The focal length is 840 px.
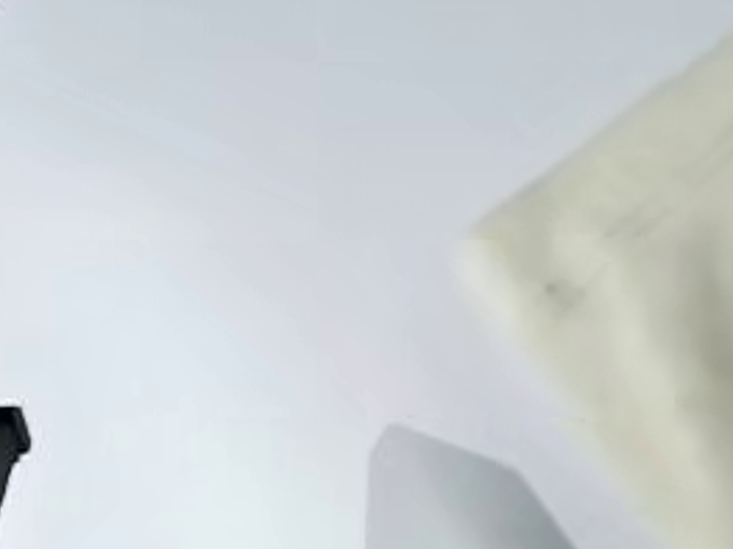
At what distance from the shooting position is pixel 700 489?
0.308 ft

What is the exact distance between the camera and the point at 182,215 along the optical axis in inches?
8.02

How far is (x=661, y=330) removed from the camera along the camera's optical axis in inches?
4.12

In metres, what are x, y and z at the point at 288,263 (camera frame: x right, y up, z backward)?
(-0.015, 0.002, -0.173)

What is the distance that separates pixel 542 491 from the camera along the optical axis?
4.37 inches

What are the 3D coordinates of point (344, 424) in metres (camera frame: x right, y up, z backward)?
(-0.004, -0.025, -0.143)

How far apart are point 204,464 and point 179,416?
0.015m

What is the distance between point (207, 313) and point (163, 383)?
1.7 cm

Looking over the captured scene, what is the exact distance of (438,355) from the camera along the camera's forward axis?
0.444ft

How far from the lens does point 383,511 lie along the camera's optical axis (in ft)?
0.423

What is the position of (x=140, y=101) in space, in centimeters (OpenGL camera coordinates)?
(-5.6, 4.3, -23.9)

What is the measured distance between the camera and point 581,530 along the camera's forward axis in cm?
10.4

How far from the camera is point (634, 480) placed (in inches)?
3.99

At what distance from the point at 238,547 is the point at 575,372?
2.73 inches

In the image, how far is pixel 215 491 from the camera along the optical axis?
0.155 m

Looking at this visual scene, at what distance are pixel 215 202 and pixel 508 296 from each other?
8.9 centimetres

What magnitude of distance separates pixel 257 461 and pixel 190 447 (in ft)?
0.062
